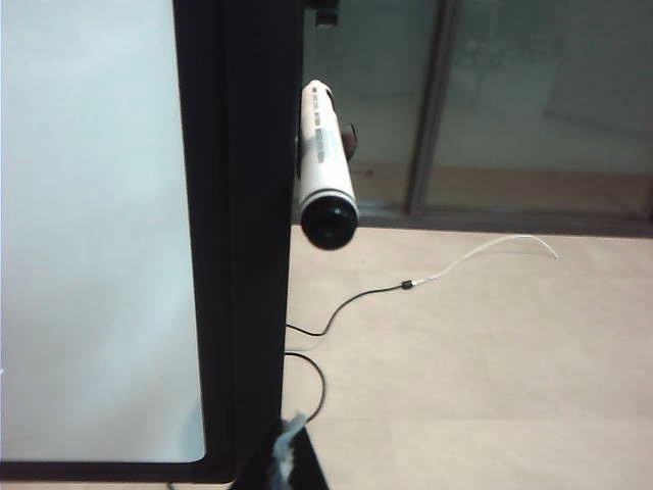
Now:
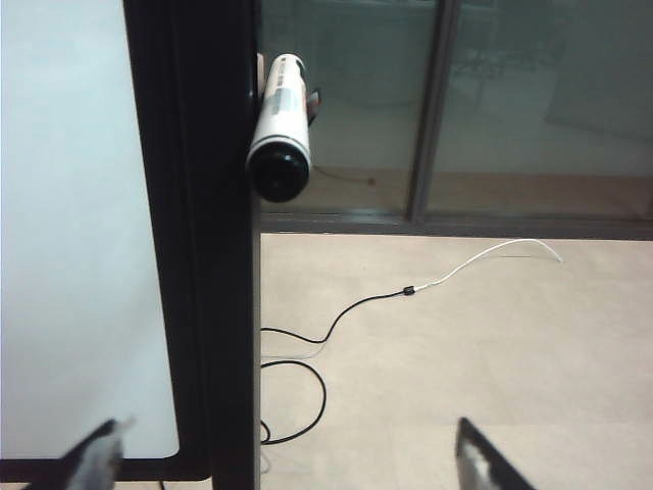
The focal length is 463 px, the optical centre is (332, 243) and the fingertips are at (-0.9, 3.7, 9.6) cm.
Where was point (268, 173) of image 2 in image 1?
[321, 224]
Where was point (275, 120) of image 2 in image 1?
[322, 170]
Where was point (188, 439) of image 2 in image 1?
[215, 444]
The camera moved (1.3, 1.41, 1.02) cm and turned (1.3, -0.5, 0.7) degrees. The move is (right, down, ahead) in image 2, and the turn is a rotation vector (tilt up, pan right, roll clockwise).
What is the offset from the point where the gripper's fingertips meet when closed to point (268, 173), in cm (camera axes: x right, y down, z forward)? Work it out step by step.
Same point in image 1: (321, 224)
Lens distortion: small
Corrected for the turn = (321, 224) rotated by (-1.3, 0.5, -0.7) degrees = (325, 235)
Disparity in y = 235 − 173 = 62 px
Pixels from centre = 235 − 243 = -8 px
Depth = (focal length × move down − pixels from centre × move ahead) / disparity = (463 × 1.41 − (-8) × 1.02) / 62 = (652.83 − (-8.16)) / 62 = 660.99 / 62 = 10.7 cm
Right of the camera = (x − centre x) × depth / focal length = (268 − 332) × 10.7 / 463 = -1.5 cm
Down from the camera = (y − centre y) × depth / focal length = (173 − 243) × 10.7 / 463 = -1.6 cm
Offset = (right, down, depth) − fingertips = (-1.5, -1.6, 10.7) − (-0.9, 3.7, 9.6) = (-0.6, -5.3, 1.1) cm
Would closing now pinch that exact spot? no
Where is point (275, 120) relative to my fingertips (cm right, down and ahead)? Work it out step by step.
Same point in image 1: (322, 170)
Lens distortion: small
Corrected for the turn = (322, 170) rotated by (-1.3, 0.5, -0.7) degrees = (325, 181)
Disparity in y = 181 − 120 = 61 px
Pixels from centre = 181 − 243 = -62 px
Depth = (focal length × move down − pixels from centre × move ahead) / disparity = (463 × 1.41 − (-62) × 1.02) / 61 = (652.83 − (-63.24)) / 61 = 716.07 / 61 = 11.7 cm
Right of the camera = (x − centre x) × depth / focal length = (275 − 332) × 11.7 / 463 = -1.4 cm
Down from the camera = (y − centre y) × depth / focal length = (120 − 243) × 11.7 / 463 = -3.1 cm
Offset = (right, down, depth) − fingertips = (-1.4, -3.1, 11.7) − (-0.9, 3.7, 9.6) = (-0.5, -6.8, 2.1) cm
Would closing now pinch that exact spot? no
